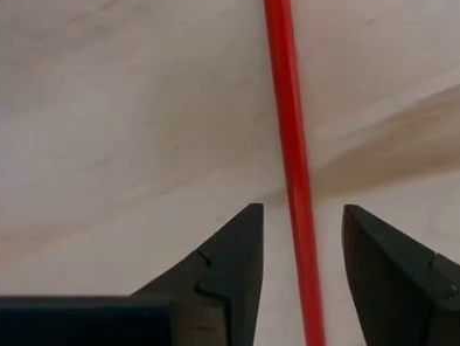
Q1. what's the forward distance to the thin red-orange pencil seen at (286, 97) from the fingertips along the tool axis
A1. 0.7 inches

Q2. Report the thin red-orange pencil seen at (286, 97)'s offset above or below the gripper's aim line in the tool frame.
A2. 1.3 inches up

